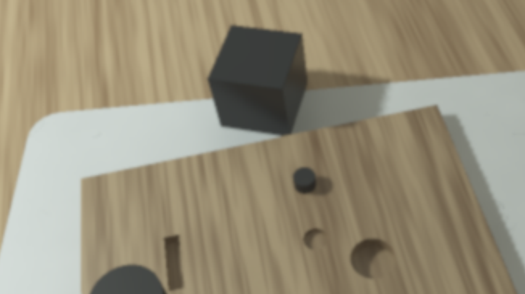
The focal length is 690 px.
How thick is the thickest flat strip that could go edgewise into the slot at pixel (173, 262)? Around 0.7 centimeters.
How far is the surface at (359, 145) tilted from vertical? Around 90°.
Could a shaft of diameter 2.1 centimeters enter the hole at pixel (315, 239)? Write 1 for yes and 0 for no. 0
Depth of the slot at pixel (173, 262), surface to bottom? Around 0.6 centimeters.
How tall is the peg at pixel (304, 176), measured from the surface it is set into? Around 0.7 centimeters.
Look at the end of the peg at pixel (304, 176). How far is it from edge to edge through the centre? Around 1.1 centimeters.
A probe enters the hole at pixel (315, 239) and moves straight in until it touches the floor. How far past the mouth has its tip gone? Around 0.3 centimeters.
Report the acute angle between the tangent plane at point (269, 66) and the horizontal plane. Around 0°.
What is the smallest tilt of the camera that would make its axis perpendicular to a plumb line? Around 52°.
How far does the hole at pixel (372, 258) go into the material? Around 0.8 centimeters.
